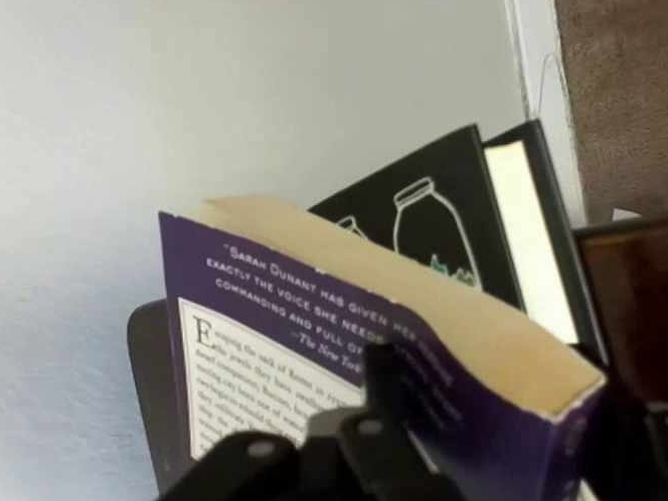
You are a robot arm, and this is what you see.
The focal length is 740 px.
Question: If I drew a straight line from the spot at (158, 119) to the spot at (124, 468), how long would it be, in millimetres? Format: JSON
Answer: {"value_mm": 340}

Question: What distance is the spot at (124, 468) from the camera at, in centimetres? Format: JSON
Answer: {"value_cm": 68.9}

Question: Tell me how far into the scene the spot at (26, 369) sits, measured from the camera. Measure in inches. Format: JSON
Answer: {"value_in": 25.3}

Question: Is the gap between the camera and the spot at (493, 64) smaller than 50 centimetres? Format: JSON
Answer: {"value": false}

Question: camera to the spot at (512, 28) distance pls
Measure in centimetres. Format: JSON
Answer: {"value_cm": 111.1}

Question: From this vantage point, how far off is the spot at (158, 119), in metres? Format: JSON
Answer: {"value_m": 0.742}

